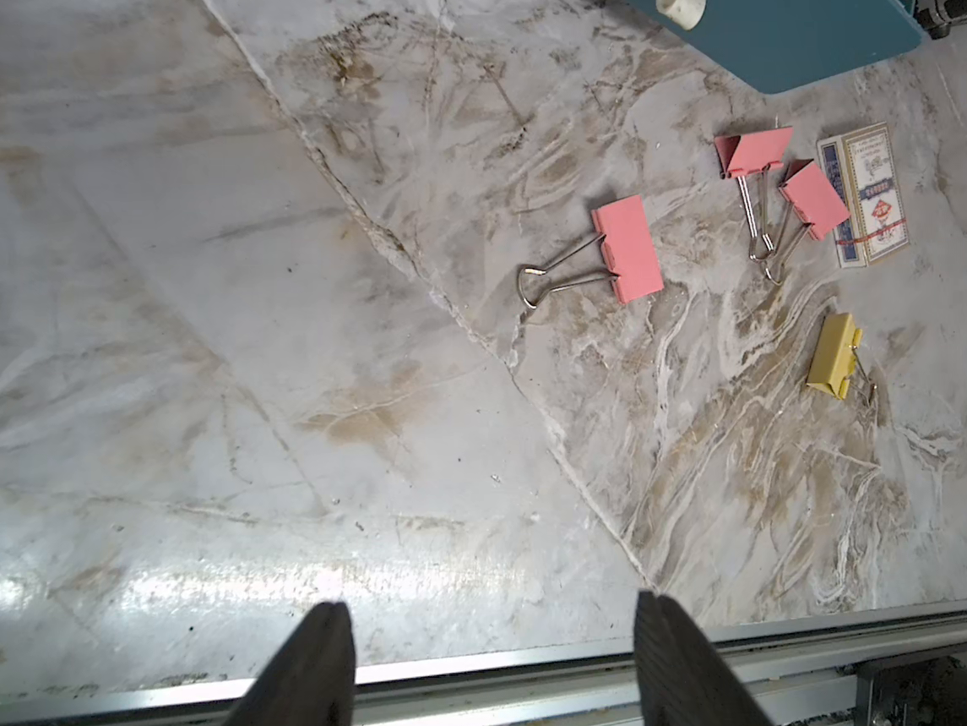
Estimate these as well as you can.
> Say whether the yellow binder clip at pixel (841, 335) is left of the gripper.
no
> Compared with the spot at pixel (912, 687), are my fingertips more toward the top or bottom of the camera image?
The fingertips are nearer the top of the camera image than the spot at pixel (912, 687).
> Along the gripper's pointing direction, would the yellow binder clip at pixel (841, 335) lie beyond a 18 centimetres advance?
yes
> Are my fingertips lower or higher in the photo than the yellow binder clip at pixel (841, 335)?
The fingertips are lower in the photo.
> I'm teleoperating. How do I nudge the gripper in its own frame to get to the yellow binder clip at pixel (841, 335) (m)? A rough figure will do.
It's 0.23 metres to the right, 0.10 metres down and 0.27 metres forward in the gripper's frame.
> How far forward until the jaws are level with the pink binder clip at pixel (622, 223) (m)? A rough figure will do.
The pink binder clip at pixel (622, 223): 0.23 metres.
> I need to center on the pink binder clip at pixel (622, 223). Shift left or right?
Right, judging by the image.
